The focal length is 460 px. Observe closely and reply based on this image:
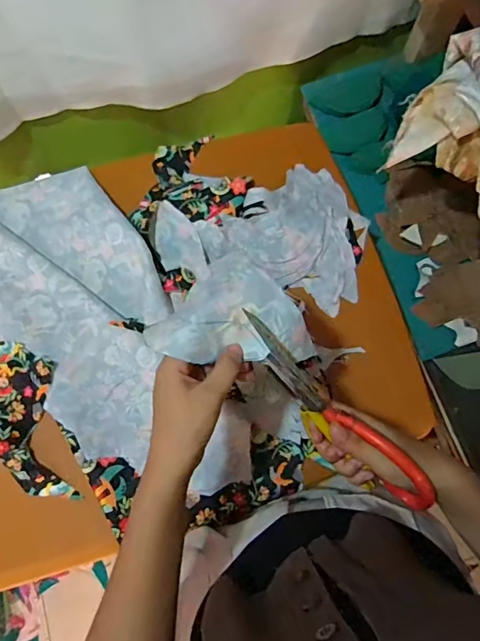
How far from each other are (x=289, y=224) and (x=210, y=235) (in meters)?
0.105

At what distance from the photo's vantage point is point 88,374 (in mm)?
566

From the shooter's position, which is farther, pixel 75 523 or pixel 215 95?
pixel 215 95

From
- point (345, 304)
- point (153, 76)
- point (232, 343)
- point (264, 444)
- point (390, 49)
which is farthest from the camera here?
point (390, 49)

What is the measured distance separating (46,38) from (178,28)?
0.593 ft

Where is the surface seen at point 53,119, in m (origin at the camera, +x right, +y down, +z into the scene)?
(-0.335, -0.361, 0.828)

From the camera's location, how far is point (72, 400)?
0.554 metres

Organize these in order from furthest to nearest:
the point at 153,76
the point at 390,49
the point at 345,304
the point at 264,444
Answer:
the point at 390,49, the point at 153,76, the point at 345,304, the point at 264,444

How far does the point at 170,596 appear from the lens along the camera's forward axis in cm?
33.4

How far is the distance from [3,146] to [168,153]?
1.203 ft

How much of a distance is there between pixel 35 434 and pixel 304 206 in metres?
0.444

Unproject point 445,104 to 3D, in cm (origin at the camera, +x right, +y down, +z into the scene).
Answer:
(22.1, -23.1, 49.6)

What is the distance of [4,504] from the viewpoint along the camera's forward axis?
2.186ft

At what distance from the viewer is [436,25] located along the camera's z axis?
0.739m

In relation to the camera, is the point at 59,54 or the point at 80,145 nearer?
the point at 59,54

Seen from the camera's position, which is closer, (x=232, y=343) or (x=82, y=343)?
(x=232, y=343)

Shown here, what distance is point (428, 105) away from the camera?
0.513 m

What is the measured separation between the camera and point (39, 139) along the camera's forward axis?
83.9 centimetres

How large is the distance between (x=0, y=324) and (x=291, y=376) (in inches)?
15.61

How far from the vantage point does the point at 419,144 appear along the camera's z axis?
1.766 ft

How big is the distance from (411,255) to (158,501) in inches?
21.99

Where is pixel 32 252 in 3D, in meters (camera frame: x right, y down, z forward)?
(-0.269, -0.088, 0.595)

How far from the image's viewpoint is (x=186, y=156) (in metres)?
0.657
